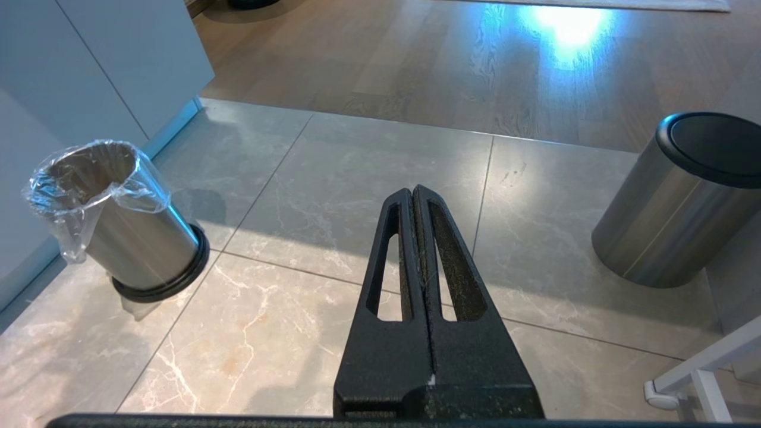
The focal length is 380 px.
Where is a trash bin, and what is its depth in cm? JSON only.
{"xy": [118, 220], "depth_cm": 69.7}
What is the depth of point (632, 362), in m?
0.707
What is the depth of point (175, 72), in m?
1.102
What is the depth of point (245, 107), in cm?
131.5
